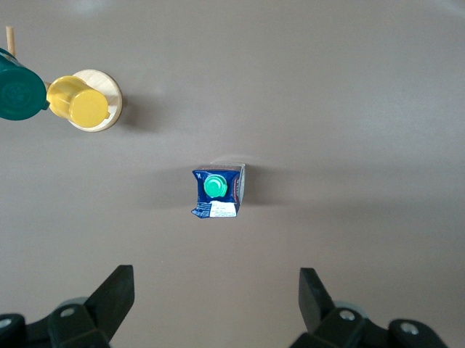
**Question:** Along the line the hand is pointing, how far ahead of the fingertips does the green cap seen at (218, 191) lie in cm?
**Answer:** 24.8

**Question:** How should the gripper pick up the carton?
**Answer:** Hold it gently by two opposite sides, without squeezing hard enough to crush it, and keep it upright.

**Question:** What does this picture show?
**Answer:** It is a view from above of a plain grey surface with a small carton near the middle, green and yellow cups by a wooden stand at the upper left, and two black gripper fingers at the bottom.

